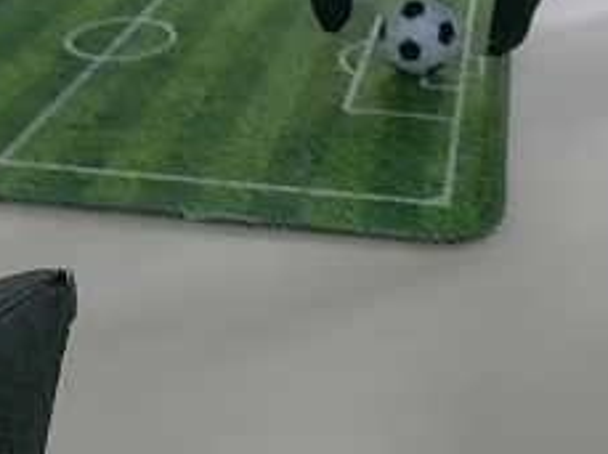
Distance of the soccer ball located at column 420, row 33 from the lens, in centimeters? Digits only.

29.5

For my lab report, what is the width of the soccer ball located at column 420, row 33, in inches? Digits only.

0.9

